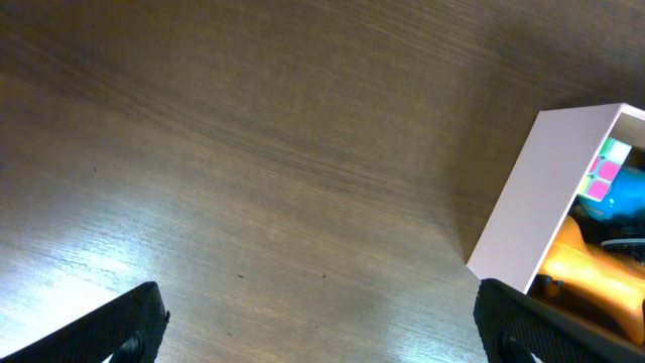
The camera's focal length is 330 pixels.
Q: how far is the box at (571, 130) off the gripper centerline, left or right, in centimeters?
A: 21.9 centimeters right
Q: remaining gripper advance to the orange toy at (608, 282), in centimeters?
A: 16.2 centimeters
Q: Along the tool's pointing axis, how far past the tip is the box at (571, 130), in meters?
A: 0.208 meters
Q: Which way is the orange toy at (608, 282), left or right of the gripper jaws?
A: right
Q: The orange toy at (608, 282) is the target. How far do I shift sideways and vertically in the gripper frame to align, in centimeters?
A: 26.6 centimeters right / 14.6 centimeters down
